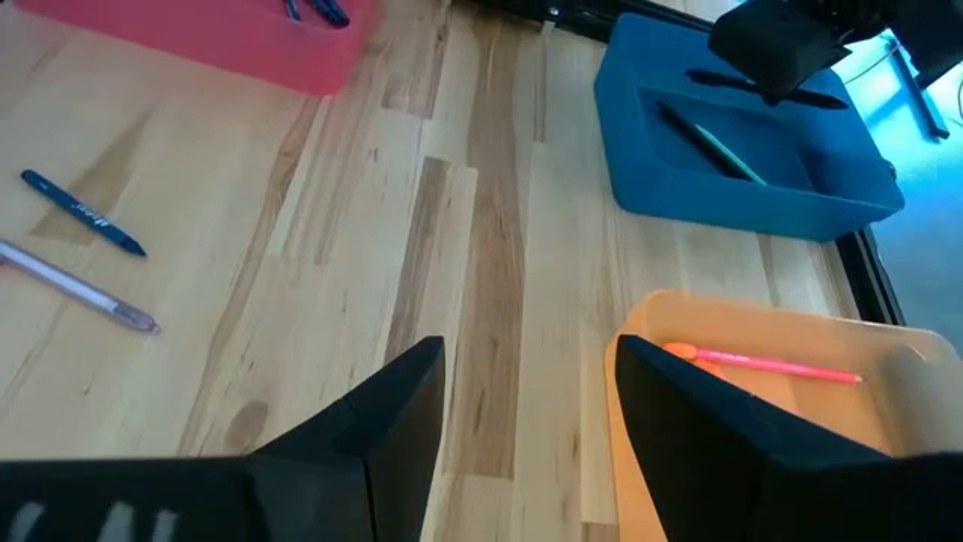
Suppose the translucent purple pen at x=98, y=300 gets bumped leftward in the photo. Does that move it toward the centre?
Answer: No.
If I nudge the pink pen at x=801, y=369 away from the translucent purple pen at x=98, y=300, which way does it travel in the photo, right or left?
Answer: Right.
Horizontally speaking, is the pink pen at x=801, y=369 between the black pen at x=45, y=187 and the right edge of the image?
Answer: Yes.
Suppose the black pen at x=45, y=187 and a cup placed at the exact middle of the image trade positions. Which way does the black pen at x=45, y=187 travel, left or right?
Answer: Right.
